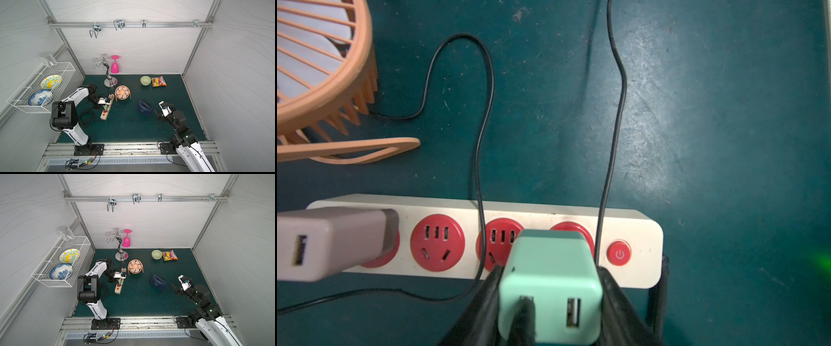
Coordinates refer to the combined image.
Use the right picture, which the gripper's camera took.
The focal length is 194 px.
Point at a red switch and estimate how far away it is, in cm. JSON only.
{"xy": [618, 253], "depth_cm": 13.0}
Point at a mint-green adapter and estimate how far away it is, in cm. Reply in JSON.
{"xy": [550, 298], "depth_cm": 7.3}
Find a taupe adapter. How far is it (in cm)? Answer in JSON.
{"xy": [327, 242], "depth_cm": 8.9}
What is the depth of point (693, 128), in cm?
16.6
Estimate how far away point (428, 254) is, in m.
0.130
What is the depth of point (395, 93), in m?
0.158
